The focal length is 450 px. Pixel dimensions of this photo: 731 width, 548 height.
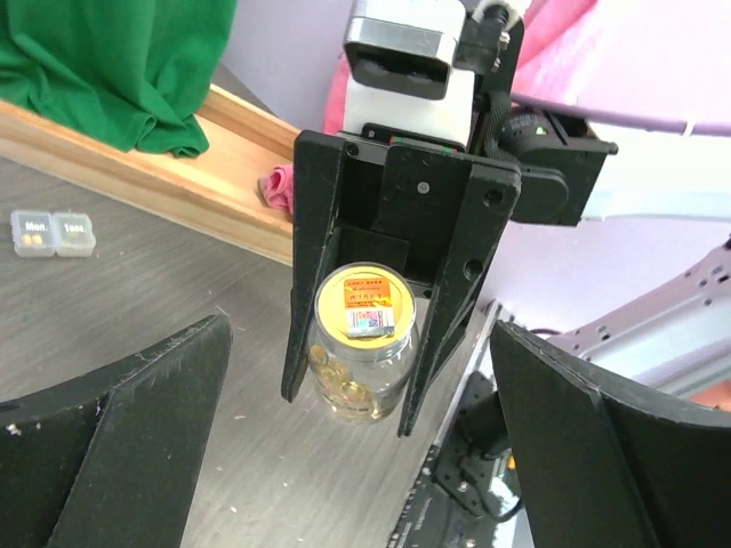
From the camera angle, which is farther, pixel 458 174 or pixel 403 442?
pixel 403 442

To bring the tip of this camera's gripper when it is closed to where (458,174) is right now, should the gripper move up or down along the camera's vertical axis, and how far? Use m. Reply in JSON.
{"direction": "up", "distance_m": 0.063}

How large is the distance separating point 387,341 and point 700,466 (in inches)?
4.56

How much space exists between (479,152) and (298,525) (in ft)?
1.067

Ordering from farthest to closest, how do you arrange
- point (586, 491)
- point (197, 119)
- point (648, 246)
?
point (648, 246), point (197, 119), point (586, 491)

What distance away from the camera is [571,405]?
0.092 meters

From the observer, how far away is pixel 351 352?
168mm

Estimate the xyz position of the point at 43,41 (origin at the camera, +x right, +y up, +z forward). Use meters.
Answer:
(-0.322, 0.234, 0.443)

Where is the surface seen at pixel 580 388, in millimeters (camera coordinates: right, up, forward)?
(43, -22, 88)

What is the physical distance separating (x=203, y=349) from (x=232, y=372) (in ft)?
1.039

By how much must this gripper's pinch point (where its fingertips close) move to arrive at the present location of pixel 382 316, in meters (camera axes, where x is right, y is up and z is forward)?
(0.008, 0.001, 0.024)

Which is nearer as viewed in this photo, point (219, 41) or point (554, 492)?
point (554, 492)

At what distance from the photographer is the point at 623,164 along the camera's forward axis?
272mm

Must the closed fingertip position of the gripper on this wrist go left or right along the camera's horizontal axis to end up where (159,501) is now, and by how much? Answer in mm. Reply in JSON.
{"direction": "left", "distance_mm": 43}

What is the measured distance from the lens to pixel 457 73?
19.2 cm

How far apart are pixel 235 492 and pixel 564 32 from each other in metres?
0.426

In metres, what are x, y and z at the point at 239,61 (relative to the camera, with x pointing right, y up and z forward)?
(-0.233, 0.396, 0.819)

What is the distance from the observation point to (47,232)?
1.248 feet

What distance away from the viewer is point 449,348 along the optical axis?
0.779 feet

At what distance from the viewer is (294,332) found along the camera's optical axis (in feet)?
0.677

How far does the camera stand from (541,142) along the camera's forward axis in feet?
0.874

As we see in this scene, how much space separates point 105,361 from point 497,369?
13.37 inches

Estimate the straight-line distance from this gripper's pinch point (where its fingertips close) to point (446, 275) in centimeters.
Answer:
6.7

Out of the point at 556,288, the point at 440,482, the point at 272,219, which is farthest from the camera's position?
the point at 556,288

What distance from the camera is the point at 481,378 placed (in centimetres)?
62.8

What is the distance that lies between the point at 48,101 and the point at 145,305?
255mm
